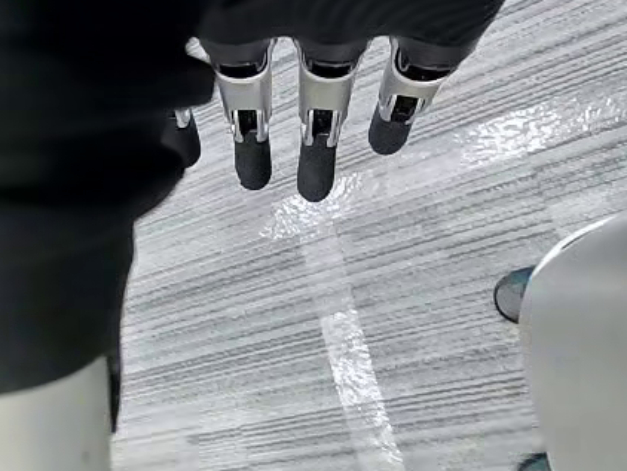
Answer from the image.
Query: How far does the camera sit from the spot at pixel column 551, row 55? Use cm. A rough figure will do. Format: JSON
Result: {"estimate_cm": 54}
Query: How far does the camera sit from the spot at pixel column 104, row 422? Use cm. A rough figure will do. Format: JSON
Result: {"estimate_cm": 7}
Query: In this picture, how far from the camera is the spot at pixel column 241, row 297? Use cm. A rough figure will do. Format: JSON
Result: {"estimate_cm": 66}
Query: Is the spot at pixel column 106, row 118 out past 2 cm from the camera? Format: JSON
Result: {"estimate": true}
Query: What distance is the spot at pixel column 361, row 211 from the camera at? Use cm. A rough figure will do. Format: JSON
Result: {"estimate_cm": 60}
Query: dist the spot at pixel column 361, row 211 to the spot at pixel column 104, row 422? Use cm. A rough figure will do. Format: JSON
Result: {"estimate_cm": 55}
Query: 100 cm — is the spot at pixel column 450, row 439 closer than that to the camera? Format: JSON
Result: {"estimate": true}
